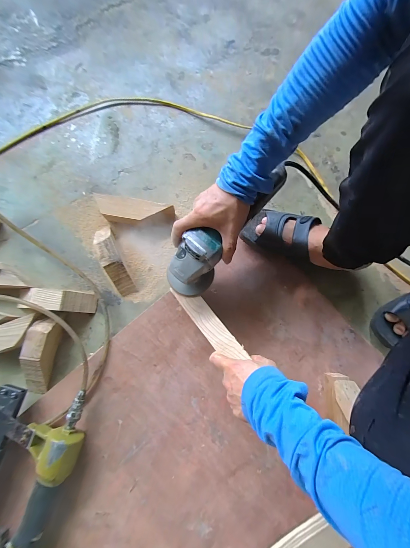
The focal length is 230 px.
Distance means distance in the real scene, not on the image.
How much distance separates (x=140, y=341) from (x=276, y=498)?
1.274ft

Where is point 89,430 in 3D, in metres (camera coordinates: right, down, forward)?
(-0.217, 0.295, 0.436)

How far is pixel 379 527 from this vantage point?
0.174 metres

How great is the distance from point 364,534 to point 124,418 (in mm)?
393

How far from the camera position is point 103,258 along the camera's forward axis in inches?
18.42

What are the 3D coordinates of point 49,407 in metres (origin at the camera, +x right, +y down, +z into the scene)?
(-0.297, 0.255, 0.442)

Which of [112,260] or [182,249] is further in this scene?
[112,260]

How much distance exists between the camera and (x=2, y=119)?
599mm

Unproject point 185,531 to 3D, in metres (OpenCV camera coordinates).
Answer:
(-0.034, 0.464, 0.416)

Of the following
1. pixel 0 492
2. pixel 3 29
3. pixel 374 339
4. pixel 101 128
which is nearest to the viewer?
pixel 0 492

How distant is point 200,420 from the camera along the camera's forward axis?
44.8 cm

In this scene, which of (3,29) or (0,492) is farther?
(3,29)

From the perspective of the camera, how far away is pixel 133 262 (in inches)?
20.40

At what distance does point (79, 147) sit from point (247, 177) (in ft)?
1.633

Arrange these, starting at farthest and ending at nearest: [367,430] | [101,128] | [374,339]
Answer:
[101,128] → [374,339] → [367,430]

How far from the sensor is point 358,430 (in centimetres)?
26.2

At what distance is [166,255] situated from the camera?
0.525 meters

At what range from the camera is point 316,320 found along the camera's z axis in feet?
1.614

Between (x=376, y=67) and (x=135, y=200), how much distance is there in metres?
0.431

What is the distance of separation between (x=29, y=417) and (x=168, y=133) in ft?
2.269

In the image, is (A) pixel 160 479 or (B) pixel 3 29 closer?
(A) pixel 160 479

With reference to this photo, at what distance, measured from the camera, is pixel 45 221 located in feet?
1.768

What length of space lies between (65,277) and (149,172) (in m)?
0.316
